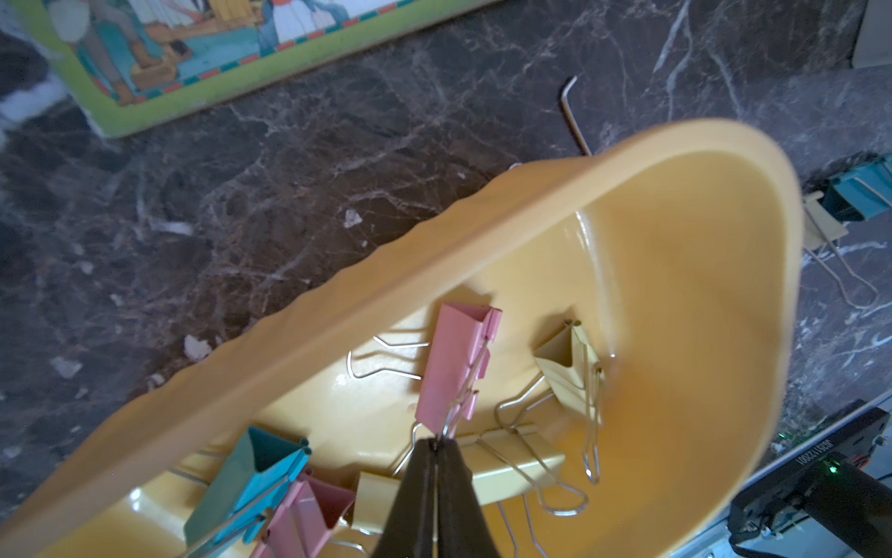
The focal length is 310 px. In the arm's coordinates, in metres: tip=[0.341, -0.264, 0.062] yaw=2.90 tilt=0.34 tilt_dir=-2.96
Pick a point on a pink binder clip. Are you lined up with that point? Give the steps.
Pink binder clip: pixel (453, 366)
Where the gripper would land: (404, 369)
Offset right in the picture ≈ 0.015 m
Offset up in the picture ≈ 0.011 m
Picture right, in the arm's axes = (cos(yaw), sin(yaw)) = (cos(2.90), sin(2.90)) = (-0.971, 0.239)
Picture up, in the arm's axes = (-sin(yaw), cos(yaw)) = (-0.239, -0.971)
Move = offset right × picture right + offset up × picture up = 0.015 × (-0.971, 0.239) + 0.011 × (-0.239, -0.971) = (-0.017, -0.007) m
Target = tip + move = (0.341, -0.264) + (-0.017, -0.007) = (0.324, -0.271) m
Length of the move = √((-0.017)² + (-0.007)²) = 0.018 m
Lined up (within 0.02 m)? 0.018 < 0.02, so yes
